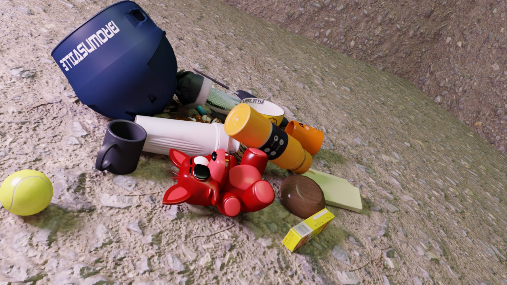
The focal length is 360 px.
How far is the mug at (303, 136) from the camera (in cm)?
108.8
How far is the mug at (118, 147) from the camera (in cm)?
66.8
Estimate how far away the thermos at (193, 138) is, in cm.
79.1
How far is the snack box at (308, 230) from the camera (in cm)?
74.5
